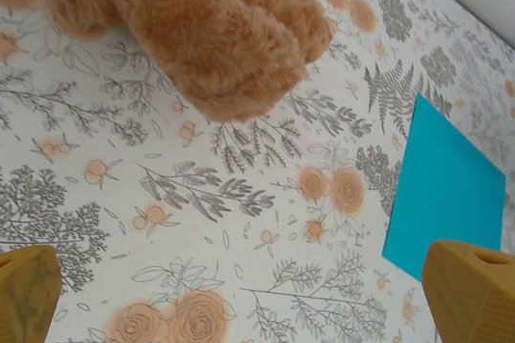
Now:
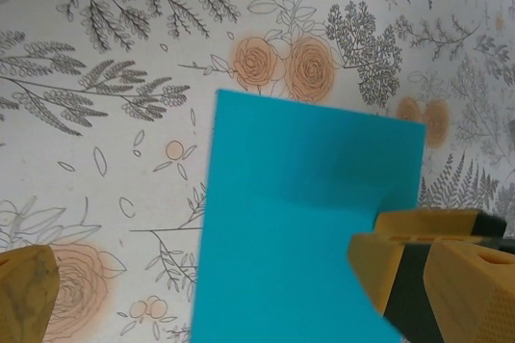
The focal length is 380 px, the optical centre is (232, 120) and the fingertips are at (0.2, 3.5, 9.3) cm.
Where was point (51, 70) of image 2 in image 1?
[205, 183]
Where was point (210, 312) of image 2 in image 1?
out of view
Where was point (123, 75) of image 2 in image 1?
[240, 187]
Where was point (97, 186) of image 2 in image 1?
[223, 255]
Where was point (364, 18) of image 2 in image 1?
[380, 156]
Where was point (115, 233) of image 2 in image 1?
[231, 288]
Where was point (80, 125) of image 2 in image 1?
[217, 216]
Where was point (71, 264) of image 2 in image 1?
[206, 305]
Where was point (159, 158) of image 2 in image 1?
[257, 241]
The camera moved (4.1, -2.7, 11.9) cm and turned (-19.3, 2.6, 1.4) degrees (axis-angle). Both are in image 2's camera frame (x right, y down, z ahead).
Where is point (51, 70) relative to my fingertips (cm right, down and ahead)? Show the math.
Same point in image 1: (205, 183)
Lens distortion: small
With the camera's turn undone = (205, 183) rotated by (19.3, -2.6, -1.4) degrees = (187, 55)
Shift in x = 187 - 51 = 136 px
Pixels from centre = 187 - 232 = -45 px
Depth = (focal length * move right - pixels from centre * move ahead) / shift = (380 * 4.1 - (-45) * 11.9) / 136 = (1558 - (-535.5)) / 136 = 2093.5 / 136 = 15.4 cm
Right of the camera = (x - centre x) * depth / focal length = (51 - 232) * 15.4 / 380 = -7.3 cm
Down from the camera = (y - centre y) * depth / focal length = (70 - 120) * 15.4 / 380 = -2.0 cm
Offset = (right, down, depth) - fingertips = (-7.3, -2.0, 15.4) - (0.2, 3.5, 9.3) = (-7.5, -5.5, 6.1) cm
Between the fingers? no
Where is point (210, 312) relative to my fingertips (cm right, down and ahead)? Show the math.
Same point in image 1: out of view, so can't triangulate
Depth by eye ~ 19.9 cm
Right of the camera = (x - centre x) * depth / focal length = (210 - 232) * 19.9 / 380 = -1.2 cm
Down from the camera = (y - centre y) * depth / focal length = (312 - 120) * 19.9 / 380 = 10.1 cm
Offset = (right, down, depth) - fingertips = (-1.2, 10.1, 19.9) - (0.2, 3.5, 9.3) = (-1.4, 6.6, 10.6) cm
Between the fingers? no
